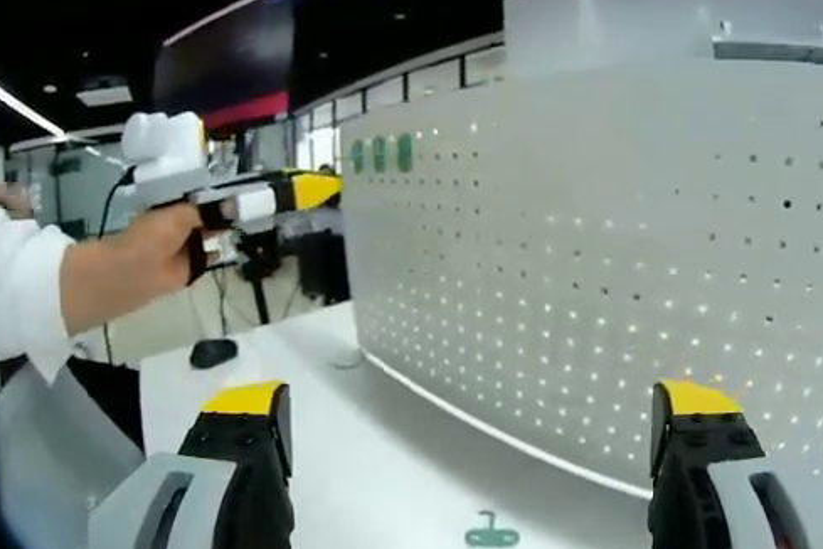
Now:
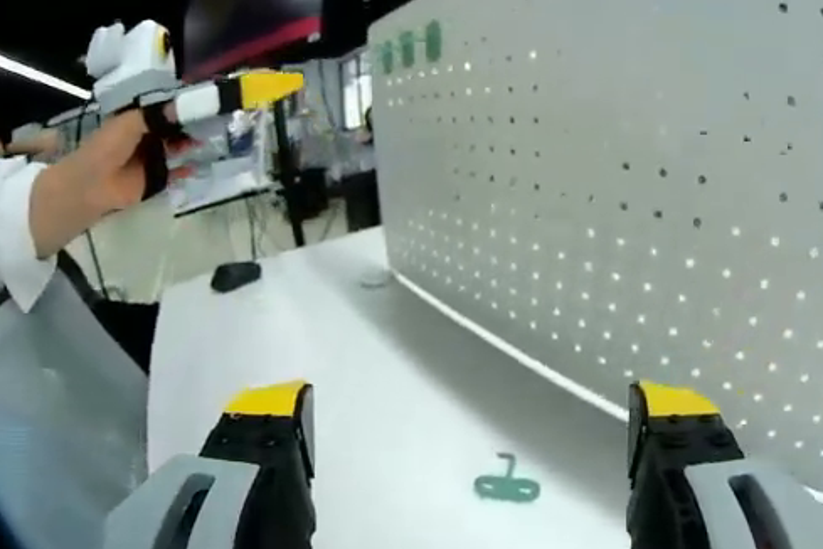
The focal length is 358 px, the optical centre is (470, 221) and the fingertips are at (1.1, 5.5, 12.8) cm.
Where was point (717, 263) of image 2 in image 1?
[687, 335]
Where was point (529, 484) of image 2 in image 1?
[511, 533]
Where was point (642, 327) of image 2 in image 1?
[622, 391]
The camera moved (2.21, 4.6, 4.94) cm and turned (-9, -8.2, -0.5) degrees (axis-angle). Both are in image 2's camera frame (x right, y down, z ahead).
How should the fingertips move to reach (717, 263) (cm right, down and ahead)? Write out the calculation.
Same point in image 1: (687, 335)
Lens distortion: too large to triangulate
Estimated depth ≈ 17.2 cm
Right of the camera ≈ 14.5 cm
Down from the camera ≈ 2.5 cm
Offset = (right, down, depth) - fingertips = (14.5, 2.5, 17.2) - (1.1, 5.5, 12.8) = (13.4, -3.0, 4.4) cm
Between the fingers? no
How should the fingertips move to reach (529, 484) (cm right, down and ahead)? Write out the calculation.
Same point in image 1: (511, 533)
Lens distortion: too large to triangulate
Estimated depth ≈ 18.1 cm
Right of the camera ≈ 3.8 cm
Down from the camera ≈ 16.9 cm
Offset = (right, down, depth) - fingertips = (3.8, 16.9, 18.1) - (1.1, 5.5, 12.8) = (2.7, 11.4, 5.3) cm
Between the fingers? no
